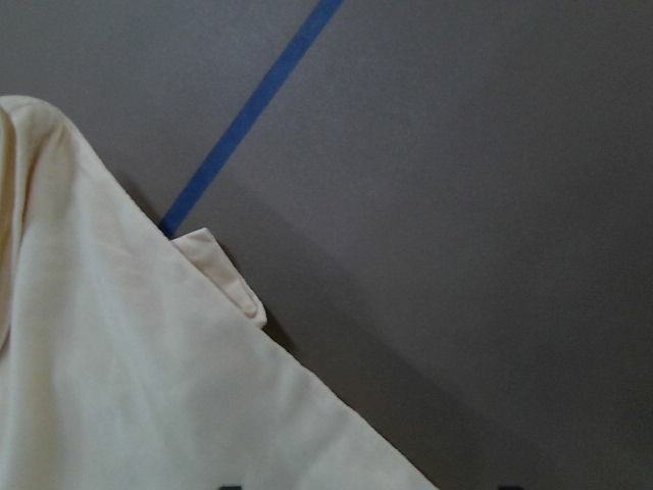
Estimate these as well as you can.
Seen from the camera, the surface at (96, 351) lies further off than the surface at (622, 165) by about twenty-seven millimetres.
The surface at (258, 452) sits one hundred eighty-seven millimetres from the camera.
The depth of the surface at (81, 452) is two hundred seven millimetres.
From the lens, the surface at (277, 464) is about one hundred eighty-six millimetres away.
